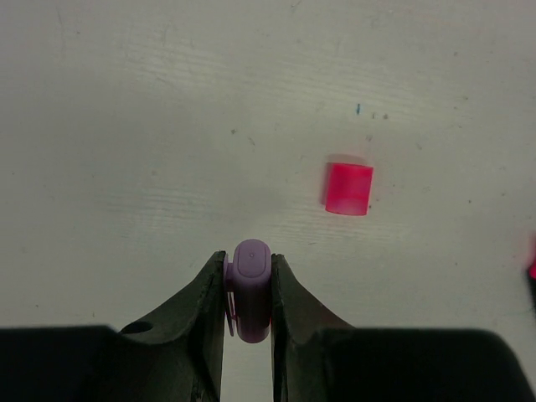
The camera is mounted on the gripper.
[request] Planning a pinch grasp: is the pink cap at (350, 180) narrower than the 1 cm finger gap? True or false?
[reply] False
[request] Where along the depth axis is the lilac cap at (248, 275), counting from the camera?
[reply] Close to 11.4 cm.
